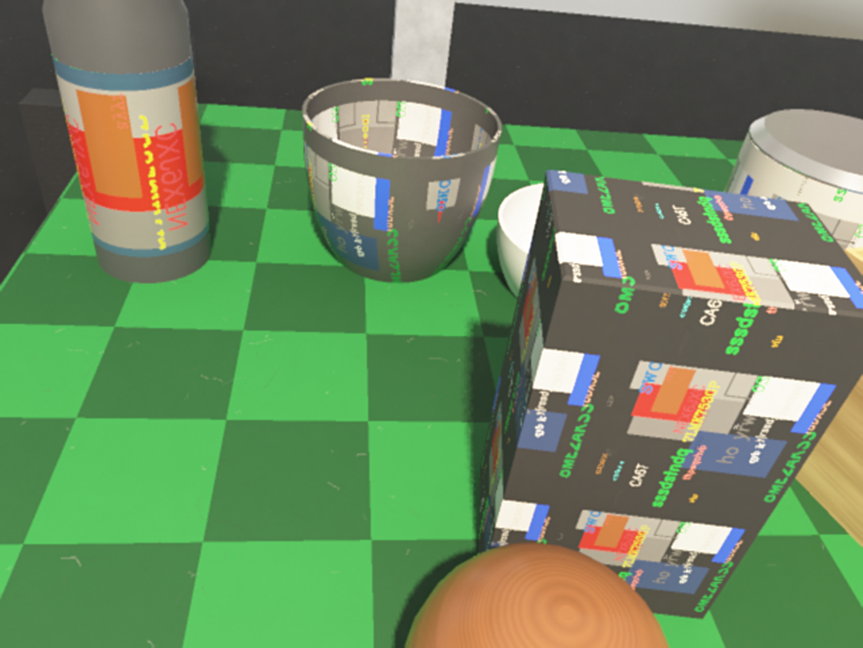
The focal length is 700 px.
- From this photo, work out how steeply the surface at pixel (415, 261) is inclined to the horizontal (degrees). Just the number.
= 70
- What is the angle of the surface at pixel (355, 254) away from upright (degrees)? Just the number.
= 21
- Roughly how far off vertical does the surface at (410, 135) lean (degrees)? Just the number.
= 6
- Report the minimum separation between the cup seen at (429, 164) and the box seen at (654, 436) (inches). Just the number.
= 4.2
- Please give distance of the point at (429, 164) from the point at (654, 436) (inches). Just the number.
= 6.6
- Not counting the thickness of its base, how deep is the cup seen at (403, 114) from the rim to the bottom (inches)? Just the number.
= 2.9
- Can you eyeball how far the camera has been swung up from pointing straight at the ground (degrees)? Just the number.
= 52
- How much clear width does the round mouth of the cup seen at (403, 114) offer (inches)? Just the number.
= 3.6
